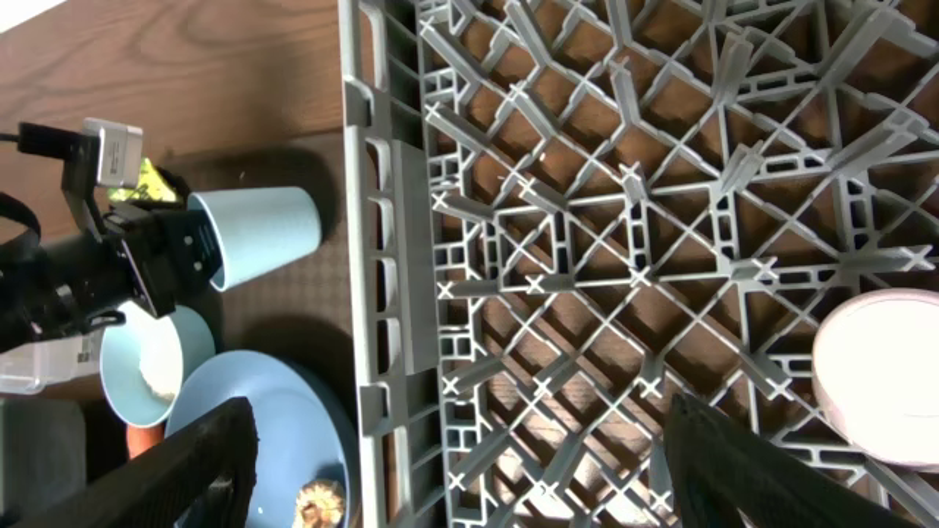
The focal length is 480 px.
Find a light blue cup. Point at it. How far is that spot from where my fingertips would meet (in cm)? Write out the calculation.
Where the fingertips would meet: pixel (463, 436), depth ≈ 9.5 cm
Light blue cup: pixel (266, 219), depth ≈ 36.2 cm
Forward = object depth - fingertip depth = 36.2 - 9.5 = 26.7 cm
Right of the fingertips ≈ -15.1 cm
Down from the fingertips ≈ -6.7 cm
Distance = √(forward² + right² + down²) = √(26.7² + (-15.1)² + (-6.7)²) = 31.4 cm
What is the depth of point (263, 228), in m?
0.36
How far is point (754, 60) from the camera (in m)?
0.28
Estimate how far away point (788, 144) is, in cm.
27.5
